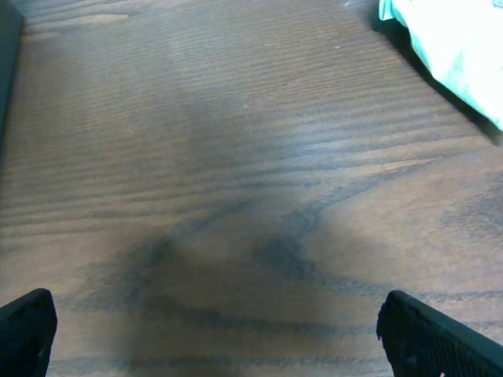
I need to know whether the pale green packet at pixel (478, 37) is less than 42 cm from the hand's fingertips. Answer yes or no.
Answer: Yes.
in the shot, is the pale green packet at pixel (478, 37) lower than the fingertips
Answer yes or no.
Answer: No.
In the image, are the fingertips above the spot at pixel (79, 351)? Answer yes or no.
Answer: Yes.
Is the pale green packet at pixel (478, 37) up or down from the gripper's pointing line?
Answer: Up.
